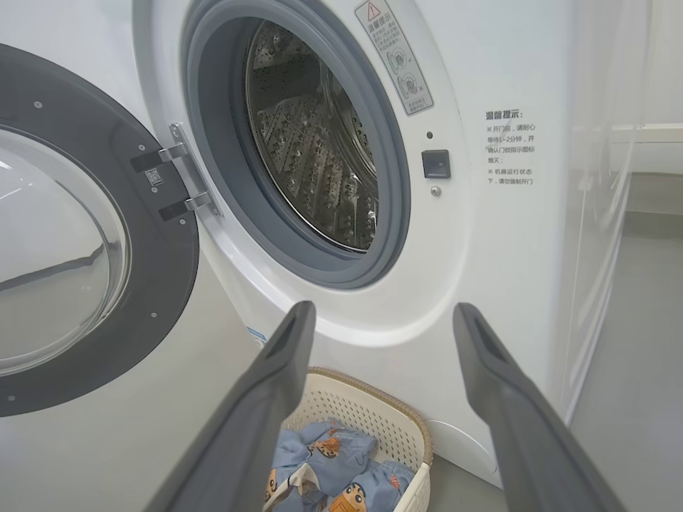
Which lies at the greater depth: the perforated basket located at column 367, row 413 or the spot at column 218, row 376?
the spot at column 218, row 376
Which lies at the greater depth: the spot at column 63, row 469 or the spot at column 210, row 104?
the spot at column 63, row 469
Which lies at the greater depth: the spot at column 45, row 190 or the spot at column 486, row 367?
the spot at column 45, row 190
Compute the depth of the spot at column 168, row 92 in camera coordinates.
about 492 mm
